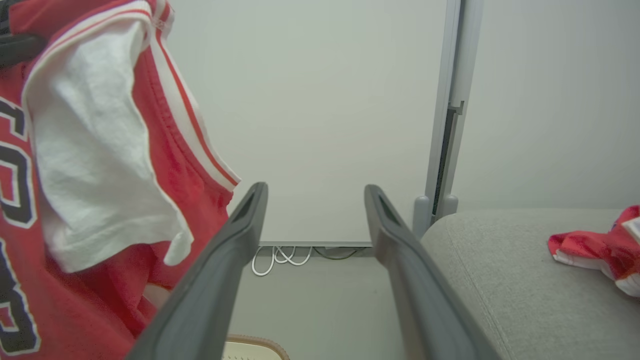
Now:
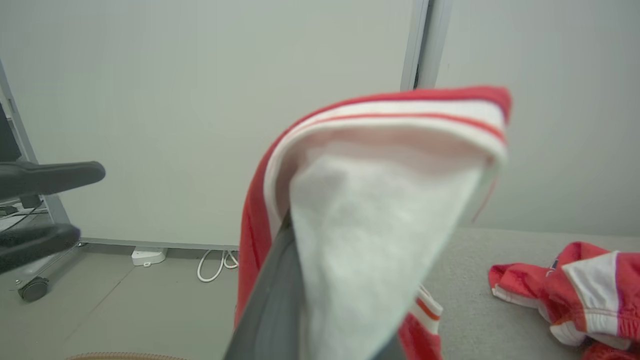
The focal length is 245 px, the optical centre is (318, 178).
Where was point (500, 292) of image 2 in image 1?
[562, 257]
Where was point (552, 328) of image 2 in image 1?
[617, 282]
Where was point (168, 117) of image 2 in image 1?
[224, 125]
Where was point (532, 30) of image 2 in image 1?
[567, 12]
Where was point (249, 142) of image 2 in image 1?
[296, 143]
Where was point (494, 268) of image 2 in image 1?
[552, 237]
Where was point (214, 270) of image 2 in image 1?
[266, 265]
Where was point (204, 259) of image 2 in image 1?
[256, 255]
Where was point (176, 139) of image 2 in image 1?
[231, 144]
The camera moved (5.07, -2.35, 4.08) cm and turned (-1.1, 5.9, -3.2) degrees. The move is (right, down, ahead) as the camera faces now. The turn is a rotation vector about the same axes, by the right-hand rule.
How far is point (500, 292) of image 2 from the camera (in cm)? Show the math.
In image 1: (562, 257)
Lens distortion: too large to triangulate
Depth by eye ≈ 26.1 cm
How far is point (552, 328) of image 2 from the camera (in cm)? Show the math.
In image 1: (617, 282)
Lens distortion: too large to triangulate
Depth by eye ≈ 21.3 cm
